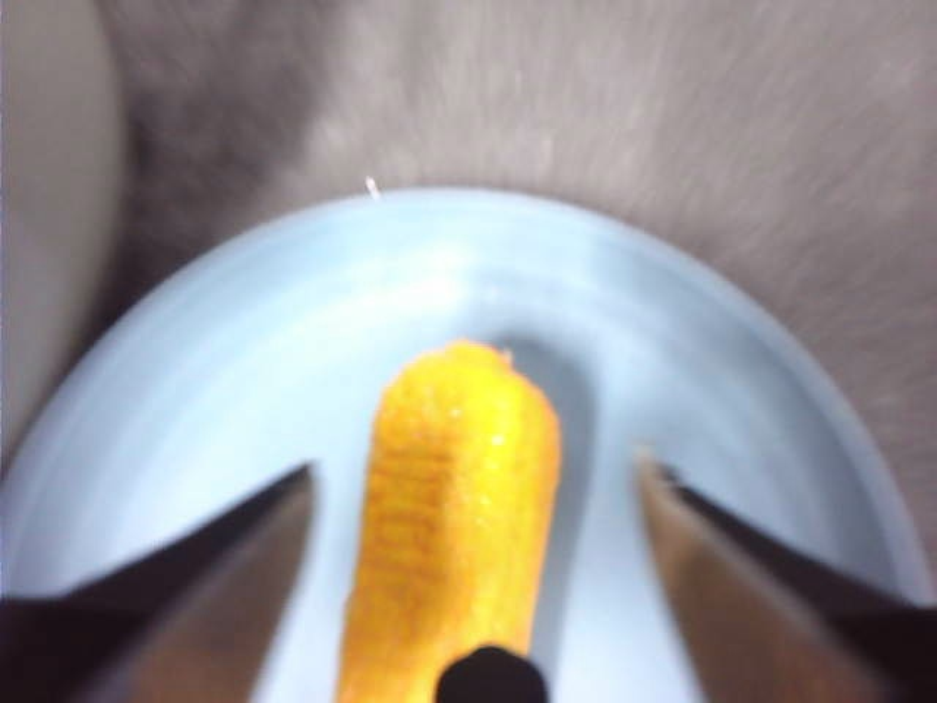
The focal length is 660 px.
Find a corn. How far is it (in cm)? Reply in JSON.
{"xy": [456, 542], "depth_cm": 12.3}
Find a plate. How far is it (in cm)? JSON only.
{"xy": [189, 382], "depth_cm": 16.5}
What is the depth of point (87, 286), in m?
0.161
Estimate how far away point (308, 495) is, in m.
0.129
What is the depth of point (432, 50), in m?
0.196
